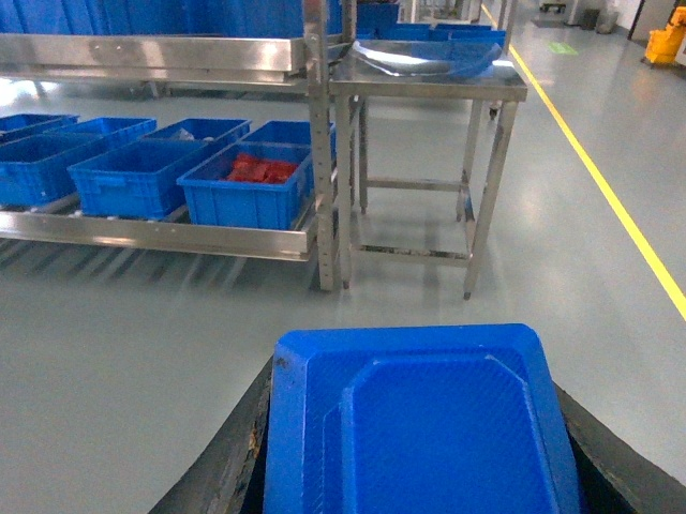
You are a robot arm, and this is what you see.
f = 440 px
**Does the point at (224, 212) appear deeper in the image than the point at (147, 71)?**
yep

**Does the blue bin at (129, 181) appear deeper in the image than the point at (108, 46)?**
yep

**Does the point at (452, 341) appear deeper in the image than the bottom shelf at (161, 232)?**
nope

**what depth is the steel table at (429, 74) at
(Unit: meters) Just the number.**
1.27

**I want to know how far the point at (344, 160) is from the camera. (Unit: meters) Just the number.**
1.35

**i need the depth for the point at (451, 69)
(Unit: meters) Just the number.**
1.31

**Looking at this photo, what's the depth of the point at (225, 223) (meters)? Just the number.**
1.38

